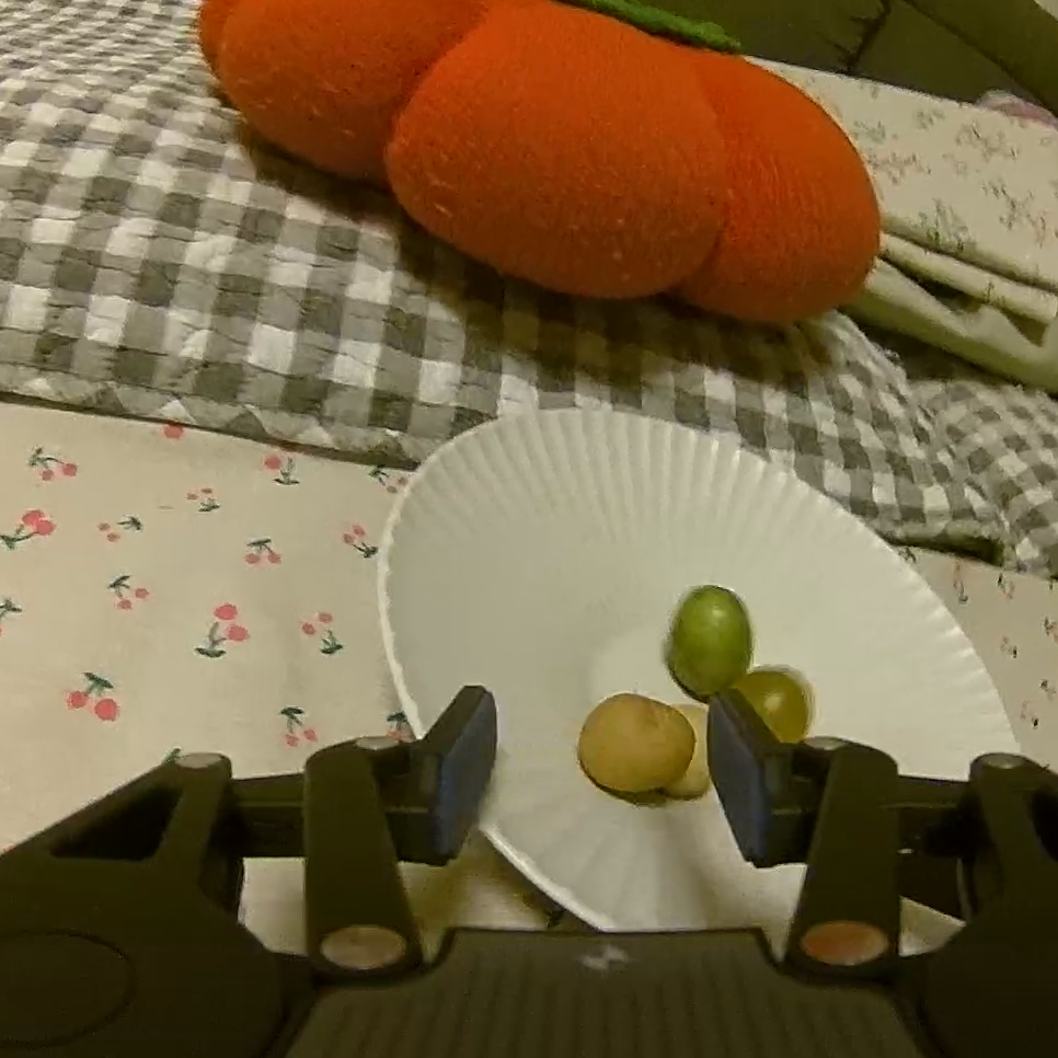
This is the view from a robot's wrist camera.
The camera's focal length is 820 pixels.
Question: Determine whether the pale round fruit located at (634, 745) is narrower than 7 cm.
Answer: Yes

Question: Determine whether the pale round fruit located at (634, 745) or the green fruit located at (708, 636) is closer to the camera.
Answer: The pale round fruit, I think.

